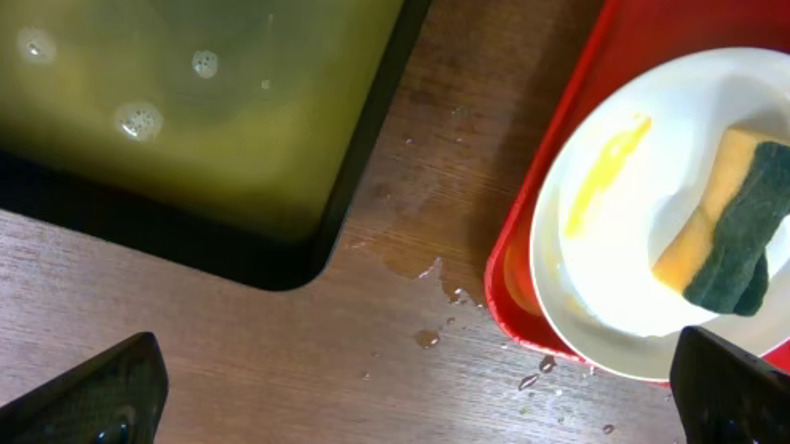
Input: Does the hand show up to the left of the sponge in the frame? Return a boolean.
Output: True
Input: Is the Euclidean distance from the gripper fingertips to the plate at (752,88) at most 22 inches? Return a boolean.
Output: True
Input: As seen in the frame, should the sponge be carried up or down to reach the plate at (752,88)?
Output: Up.
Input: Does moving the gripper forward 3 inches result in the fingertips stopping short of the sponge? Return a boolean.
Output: True
